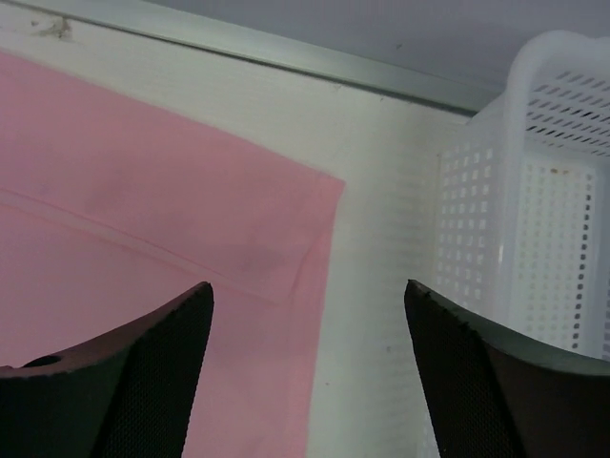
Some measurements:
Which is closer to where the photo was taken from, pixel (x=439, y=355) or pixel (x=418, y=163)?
Pixel (x=439, y=355).
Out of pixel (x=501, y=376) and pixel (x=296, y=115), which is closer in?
Pixel (x=501, y=376).
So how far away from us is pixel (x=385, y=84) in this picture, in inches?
10.8 inches.
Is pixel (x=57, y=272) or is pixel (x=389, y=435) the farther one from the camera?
Pixel (x=389, y=435).
